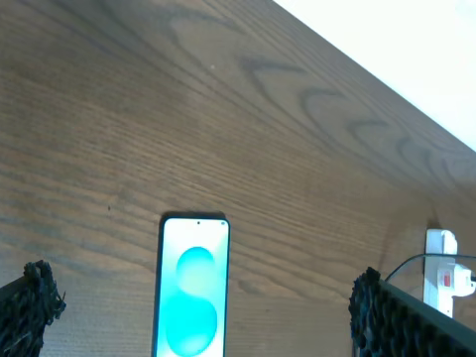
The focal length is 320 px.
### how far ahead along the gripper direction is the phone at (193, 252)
About 173 millimetres.

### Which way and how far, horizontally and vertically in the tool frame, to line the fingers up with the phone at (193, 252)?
9 millimetres to the left, then 125 millimetres down.

